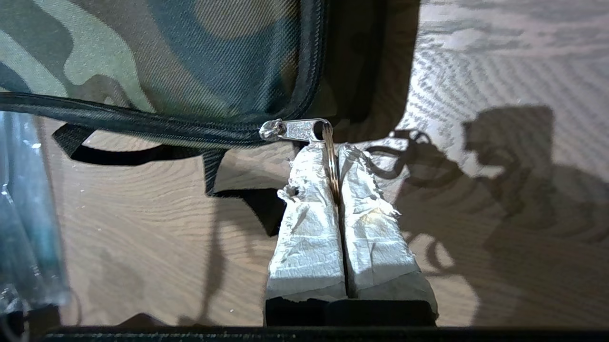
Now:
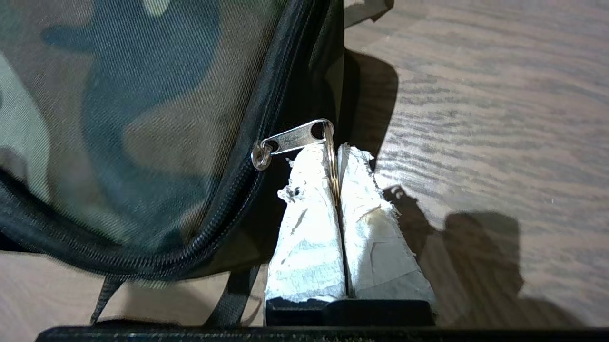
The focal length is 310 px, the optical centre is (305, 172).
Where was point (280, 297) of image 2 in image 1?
on the gripper
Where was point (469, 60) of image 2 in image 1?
out of view
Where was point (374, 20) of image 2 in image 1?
out of view
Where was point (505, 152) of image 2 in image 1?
out of view
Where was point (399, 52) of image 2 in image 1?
out of view
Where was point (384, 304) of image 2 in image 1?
on the gripper
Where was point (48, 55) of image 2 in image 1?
out of view
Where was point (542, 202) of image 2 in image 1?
out of view
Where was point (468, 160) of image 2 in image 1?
out of view
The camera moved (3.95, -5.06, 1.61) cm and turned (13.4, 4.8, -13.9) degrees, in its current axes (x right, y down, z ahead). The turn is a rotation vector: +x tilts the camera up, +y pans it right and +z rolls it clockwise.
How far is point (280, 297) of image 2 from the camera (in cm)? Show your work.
Same point in image 1: it moves with the camera, so can't triangulate
Estimated depth ≈ 7.2 cm
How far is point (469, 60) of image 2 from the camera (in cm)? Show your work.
Same point in image 1: out of view, so can't triangulate
Estimated depth ≈ 26.5 cm
